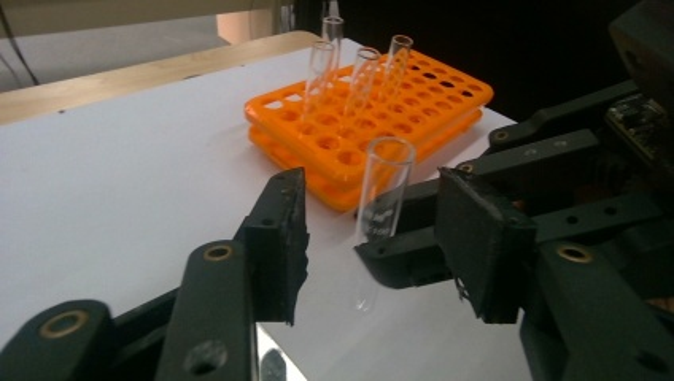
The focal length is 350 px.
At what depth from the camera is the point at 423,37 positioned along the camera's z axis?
1139mm

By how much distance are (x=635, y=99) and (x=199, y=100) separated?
353 mm

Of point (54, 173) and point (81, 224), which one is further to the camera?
point (54, 173)

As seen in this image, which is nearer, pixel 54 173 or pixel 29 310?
pixel 29 310

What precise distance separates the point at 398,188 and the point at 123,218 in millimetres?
207

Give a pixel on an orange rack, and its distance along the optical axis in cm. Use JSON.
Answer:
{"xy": [414, 102], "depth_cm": 32.9}

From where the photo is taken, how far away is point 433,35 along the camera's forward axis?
1.110 m

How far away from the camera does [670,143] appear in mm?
106

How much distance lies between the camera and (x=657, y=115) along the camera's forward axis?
11.5 centimetres

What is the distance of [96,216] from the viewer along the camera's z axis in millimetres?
240

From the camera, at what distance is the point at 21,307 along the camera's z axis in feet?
0.622

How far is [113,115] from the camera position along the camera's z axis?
12.81 inches

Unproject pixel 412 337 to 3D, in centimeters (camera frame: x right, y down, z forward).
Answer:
(4.7, 9.0, 20.7)

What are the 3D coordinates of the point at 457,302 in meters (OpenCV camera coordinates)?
(0.081, 0.075, 0.228)

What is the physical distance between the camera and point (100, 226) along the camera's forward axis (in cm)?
23.4

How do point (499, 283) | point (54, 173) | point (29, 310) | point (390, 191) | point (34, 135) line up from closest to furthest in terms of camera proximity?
point (499, 283), point (390, 191), point (29, 310), point (54, 173), point (34, 135)

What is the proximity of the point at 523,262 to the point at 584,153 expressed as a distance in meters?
0.079

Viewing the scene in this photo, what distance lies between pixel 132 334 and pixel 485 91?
37.7 cm
